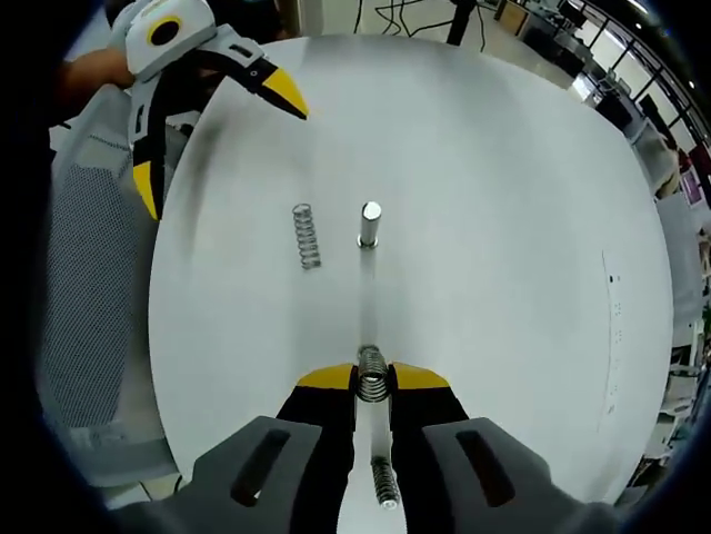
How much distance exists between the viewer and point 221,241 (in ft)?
0.60

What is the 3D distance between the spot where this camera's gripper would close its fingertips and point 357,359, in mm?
41

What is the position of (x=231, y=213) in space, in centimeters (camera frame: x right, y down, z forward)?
(-12.3, -4.6, 18.9)

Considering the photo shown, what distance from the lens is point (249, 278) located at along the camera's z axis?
176 mm

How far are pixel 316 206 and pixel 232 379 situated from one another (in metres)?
0.16

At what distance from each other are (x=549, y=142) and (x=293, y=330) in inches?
16.42

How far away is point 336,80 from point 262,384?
0.35 metres

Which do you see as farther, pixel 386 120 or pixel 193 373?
pixel 386 120

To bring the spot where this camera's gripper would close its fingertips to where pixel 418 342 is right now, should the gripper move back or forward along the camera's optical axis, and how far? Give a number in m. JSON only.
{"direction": "forward", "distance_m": 0.045}

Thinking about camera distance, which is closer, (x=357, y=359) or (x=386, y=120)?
(x=357, y=359)

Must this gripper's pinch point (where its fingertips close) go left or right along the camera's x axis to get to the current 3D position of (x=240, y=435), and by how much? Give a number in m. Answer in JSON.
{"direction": "left", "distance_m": 0.039}

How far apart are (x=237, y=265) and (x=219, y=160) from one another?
0.13 meters

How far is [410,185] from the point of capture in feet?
0.67

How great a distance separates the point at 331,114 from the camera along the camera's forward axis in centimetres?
22.3

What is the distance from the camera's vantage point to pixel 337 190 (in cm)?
19.8

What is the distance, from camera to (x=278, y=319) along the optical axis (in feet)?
0.56

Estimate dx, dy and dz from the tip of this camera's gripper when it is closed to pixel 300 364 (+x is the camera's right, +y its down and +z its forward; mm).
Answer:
(-53, 14, 37)

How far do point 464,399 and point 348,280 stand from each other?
5.48 inches

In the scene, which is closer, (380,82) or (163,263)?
(163,263)

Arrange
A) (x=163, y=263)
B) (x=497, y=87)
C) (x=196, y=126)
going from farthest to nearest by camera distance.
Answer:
(x=497, y=87) > (x=196, y=126) > (x=163, y=263)

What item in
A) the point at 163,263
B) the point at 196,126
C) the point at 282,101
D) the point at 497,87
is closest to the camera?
the point at 282,101

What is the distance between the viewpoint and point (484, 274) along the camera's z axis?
0.612 ft

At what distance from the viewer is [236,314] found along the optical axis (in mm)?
168

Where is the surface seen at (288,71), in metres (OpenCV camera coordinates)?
(-0.112, -0.280, 0.247)

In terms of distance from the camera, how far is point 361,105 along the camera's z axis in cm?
22.9

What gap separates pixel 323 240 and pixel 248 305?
0.08 m

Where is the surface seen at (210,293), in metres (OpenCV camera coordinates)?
(-0.133, 0.025, 0.171)
